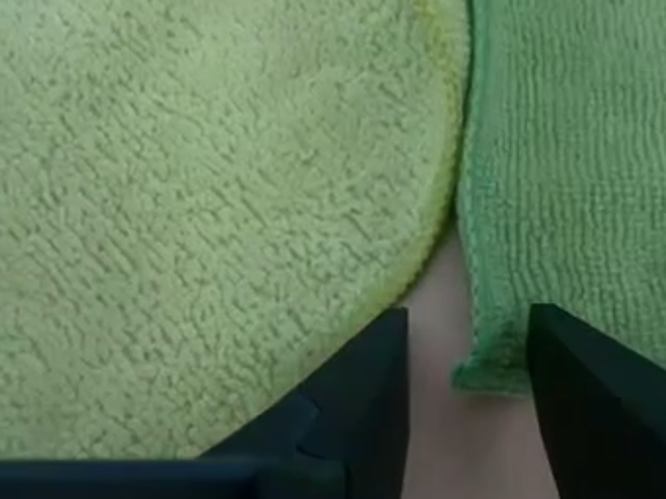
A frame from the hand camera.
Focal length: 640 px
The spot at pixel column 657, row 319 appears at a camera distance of 106mm.
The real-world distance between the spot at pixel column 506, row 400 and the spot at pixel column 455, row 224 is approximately 33mm.
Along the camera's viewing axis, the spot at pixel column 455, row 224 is 117mm out.
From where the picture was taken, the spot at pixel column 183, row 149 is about 127mm away.
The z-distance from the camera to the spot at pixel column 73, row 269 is 122mm.
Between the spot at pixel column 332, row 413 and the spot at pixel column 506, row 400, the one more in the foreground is the spot at pixel column 332, row 413.
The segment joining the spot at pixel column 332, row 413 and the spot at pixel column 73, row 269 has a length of 72mm.
